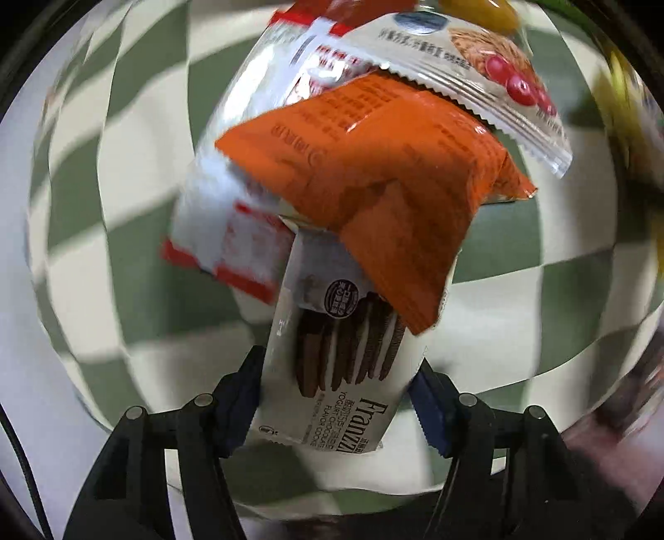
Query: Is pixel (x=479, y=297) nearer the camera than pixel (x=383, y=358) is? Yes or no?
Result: No
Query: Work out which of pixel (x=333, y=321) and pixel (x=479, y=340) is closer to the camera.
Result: pixel (x=333, y=321)
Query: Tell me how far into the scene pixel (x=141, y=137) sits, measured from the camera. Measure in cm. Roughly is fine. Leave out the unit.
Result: 10
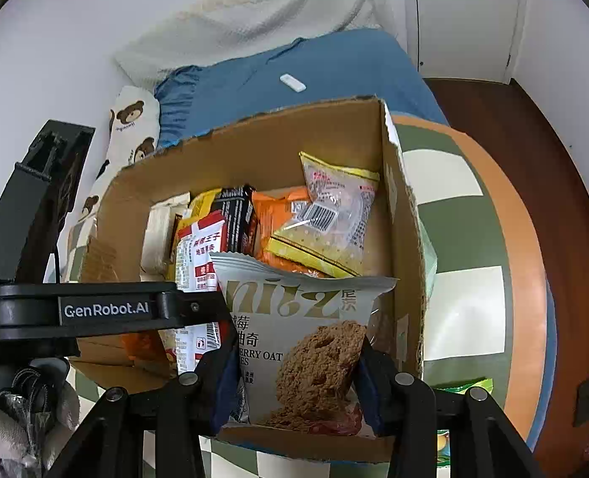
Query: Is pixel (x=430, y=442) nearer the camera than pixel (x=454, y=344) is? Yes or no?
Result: Yes
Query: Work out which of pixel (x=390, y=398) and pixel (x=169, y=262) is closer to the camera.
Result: pixel (x=390, y=398)
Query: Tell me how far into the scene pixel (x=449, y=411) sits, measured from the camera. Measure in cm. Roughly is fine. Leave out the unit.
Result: 5
